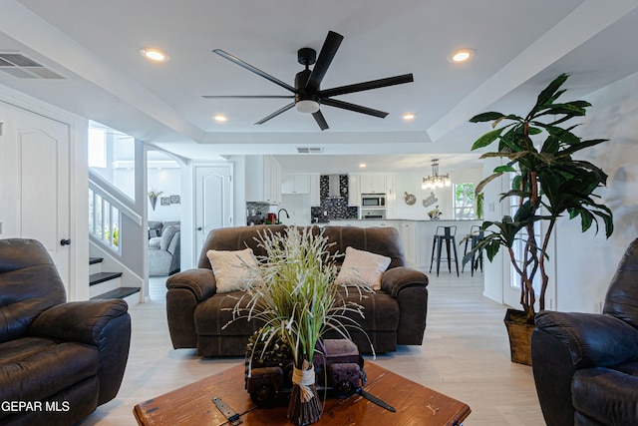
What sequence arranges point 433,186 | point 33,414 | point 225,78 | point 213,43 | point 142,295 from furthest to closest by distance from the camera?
1. point 433,186
2. point 142,295
3. point 225,78
4. point 213,43
5. point 33,414

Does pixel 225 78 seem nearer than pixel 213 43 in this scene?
No

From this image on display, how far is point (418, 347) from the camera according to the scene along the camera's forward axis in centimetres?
262

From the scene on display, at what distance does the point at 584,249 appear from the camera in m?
2.49

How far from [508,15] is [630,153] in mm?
1402

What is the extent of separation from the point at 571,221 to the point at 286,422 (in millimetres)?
2917

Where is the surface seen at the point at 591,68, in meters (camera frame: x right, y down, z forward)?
(1.86, -0.98, 2.02)

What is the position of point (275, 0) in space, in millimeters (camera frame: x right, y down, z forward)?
(-239, -1171, 1632)

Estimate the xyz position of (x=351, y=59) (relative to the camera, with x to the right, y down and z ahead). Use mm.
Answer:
(247, -1170, 2256)

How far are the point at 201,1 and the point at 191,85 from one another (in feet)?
3.97

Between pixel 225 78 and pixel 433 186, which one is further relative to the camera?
pixel 433 186

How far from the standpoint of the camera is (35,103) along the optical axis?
8.42ft

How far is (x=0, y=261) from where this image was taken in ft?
5.94

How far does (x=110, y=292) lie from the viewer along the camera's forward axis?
3.76 m

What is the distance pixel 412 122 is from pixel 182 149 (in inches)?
131

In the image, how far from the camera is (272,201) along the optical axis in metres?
6.43

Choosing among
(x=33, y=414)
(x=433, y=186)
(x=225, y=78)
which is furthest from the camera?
(x=433, y=186)

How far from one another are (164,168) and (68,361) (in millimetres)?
7362

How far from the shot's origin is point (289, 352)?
1.23 m

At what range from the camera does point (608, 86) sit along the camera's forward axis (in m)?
2.29

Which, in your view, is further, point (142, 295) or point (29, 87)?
point (142, 295)

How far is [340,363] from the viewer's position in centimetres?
122

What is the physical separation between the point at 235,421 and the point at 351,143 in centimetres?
375
